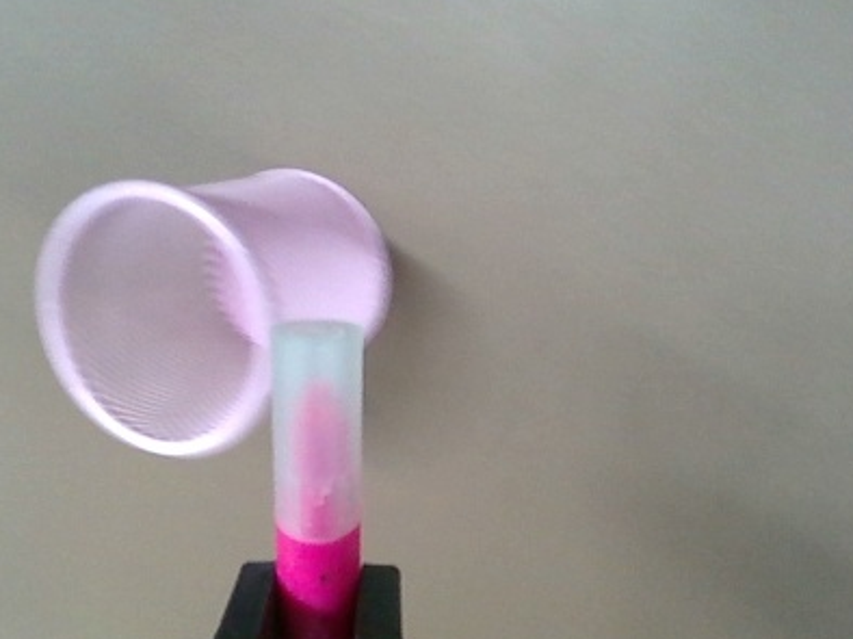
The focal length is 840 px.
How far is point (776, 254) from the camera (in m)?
0.277
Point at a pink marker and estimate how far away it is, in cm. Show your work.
Pixel: (317, 356)
Opposite edges: (280, 582), (356, 582)
Size in the image = 356 − 280 = 76 px
Actual size ≈ 1.3 cm
Depth = focal length × actual size ÷ size in the image = 840 × 1.3 ÷ 76 = 14.4 cm
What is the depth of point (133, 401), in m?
0.301
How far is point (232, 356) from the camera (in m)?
0.350
